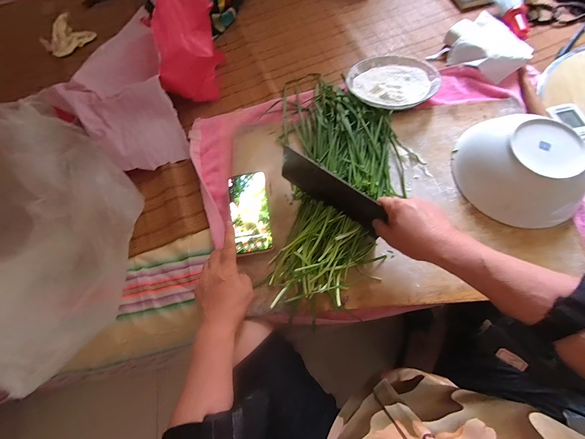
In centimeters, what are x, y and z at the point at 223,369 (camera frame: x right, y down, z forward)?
(-8.6, 18.5, 31.2)

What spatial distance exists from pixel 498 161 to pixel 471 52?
0.963 ft

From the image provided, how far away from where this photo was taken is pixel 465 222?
1.405ft

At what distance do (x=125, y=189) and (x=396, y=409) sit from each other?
1.770 feet

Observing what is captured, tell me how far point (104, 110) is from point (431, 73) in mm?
663

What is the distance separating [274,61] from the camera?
2.033 ft

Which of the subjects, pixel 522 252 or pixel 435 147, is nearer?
pixel 522 252

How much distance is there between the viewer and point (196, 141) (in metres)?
0.54

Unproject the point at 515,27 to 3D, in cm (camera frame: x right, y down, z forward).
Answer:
(48.4, -41.6, 54.8)

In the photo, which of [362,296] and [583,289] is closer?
[583,289]

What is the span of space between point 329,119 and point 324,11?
0.41m

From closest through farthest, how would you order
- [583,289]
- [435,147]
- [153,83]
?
[583,289]
[435,147]
[153,83]

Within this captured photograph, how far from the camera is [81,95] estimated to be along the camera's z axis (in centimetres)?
48.4

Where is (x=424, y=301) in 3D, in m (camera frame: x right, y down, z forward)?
(0.209, 0.129, 0.398)

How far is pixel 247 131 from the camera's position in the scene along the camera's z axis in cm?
52.8

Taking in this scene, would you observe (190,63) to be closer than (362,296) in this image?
No

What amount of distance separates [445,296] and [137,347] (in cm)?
52.4

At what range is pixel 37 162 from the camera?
0.44 meters

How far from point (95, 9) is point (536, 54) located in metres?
1.15

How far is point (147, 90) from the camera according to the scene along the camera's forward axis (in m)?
0.52

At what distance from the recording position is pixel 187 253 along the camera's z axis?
463 millimetres

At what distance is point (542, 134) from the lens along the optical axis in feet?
1.28

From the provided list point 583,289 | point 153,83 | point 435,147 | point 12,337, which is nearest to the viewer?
point 583,289
